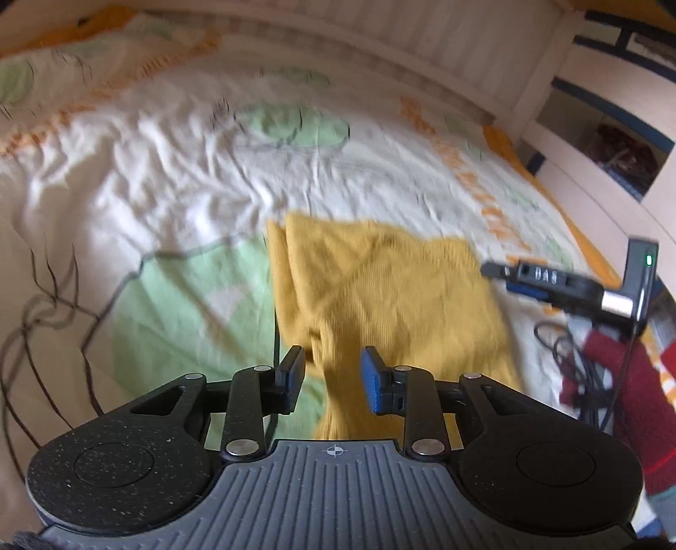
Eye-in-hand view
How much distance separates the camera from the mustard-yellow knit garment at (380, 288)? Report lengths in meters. 0.238 meters.
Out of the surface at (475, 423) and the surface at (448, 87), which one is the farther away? That would be the surface at (448, 87).
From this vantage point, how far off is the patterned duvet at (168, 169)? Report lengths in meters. About 0.307 meters from the camera.
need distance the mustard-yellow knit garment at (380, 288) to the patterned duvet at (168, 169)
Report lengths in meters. The distance is about 0.269 meters.
